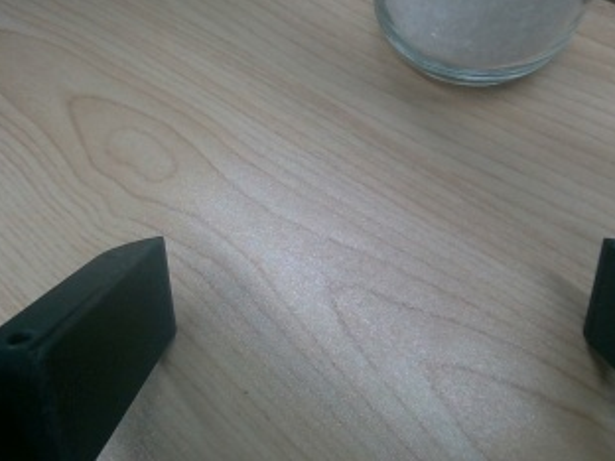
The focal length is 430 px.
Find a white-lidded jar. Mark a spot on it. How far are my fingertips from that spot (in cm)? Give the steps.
Where the fingertips would meet: at (374, 258), depth ≈ 11.2 cm
White-lidded jar: at (476, 34), depth ≈ 9.5 cm
Ahead = object depth − fingertip depth = 9.5 − 11.2 = -1.7 cm
Right of the fingertips ≈ 2.2 cm
Down from the fingertips ≈ -5.1 cm
Straight-line distance = √(ahead² + right² + down²) = √((-1.7)² + 2.2² + (-5.1)²) = 5.8 cm
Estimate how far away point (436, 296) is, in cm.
9.3
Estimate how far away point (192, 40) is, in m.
0.125
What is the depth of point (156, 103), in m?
0.116
